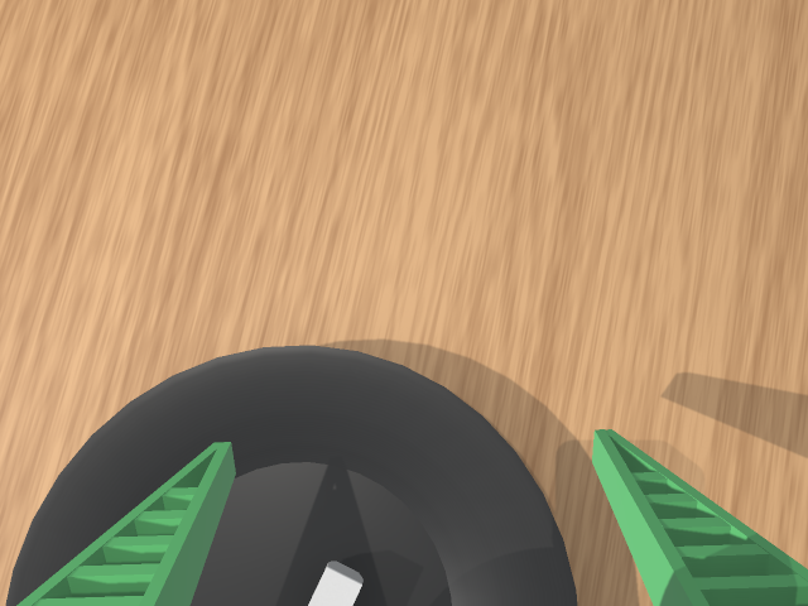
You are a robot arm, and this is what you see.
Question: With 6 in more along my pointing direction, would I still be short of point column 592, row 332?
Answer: no

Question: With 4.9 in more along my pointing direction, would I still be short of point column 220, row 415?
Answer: no

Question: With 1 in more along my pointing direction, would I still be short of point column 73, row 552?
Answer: yes

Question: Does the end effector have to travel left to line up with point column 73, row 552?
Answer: yes

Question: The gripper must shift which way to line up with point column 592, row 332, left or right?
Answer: right

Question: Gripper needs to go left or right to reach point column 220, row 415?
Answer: left

